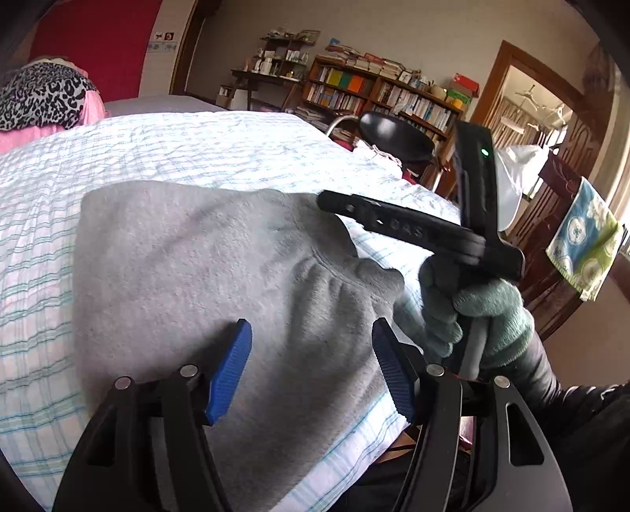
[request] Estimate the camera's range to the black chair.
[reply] 1.125 m
